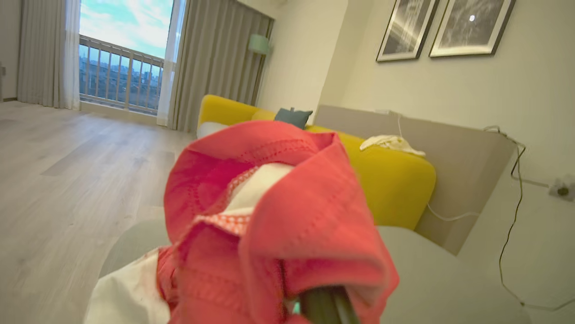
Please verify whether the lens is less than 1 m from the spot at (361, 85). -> no
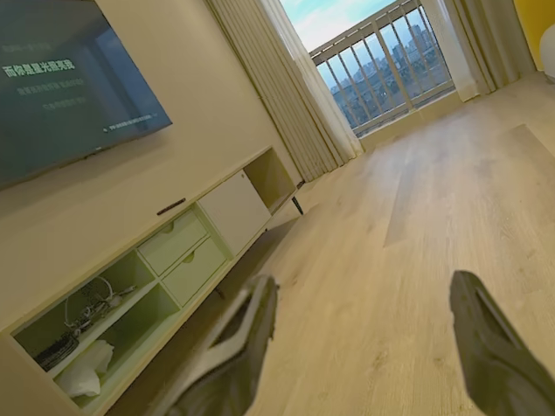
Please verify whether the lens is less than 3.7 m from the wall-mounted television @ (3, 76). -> yes
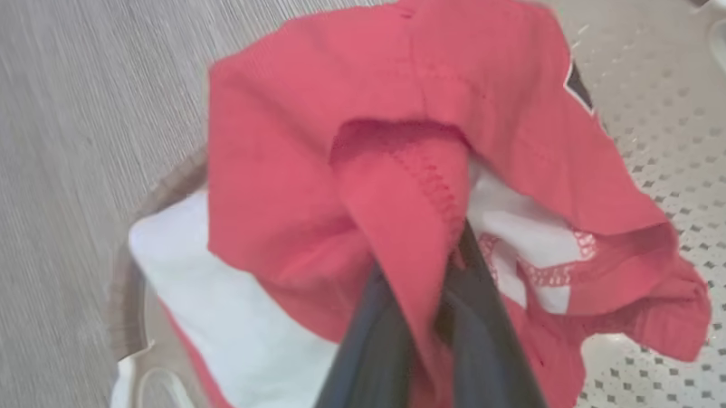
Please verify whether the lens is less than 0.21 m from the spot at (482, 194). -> yes
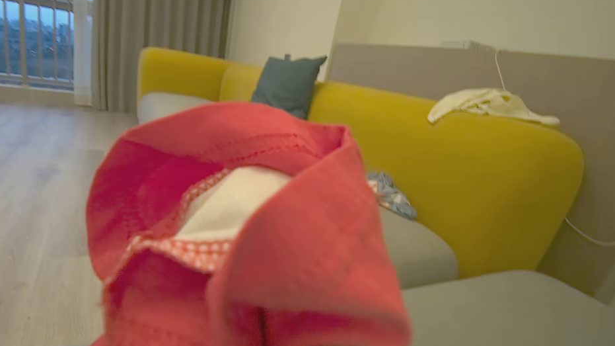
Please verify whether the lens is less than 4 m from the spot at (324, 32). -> yes
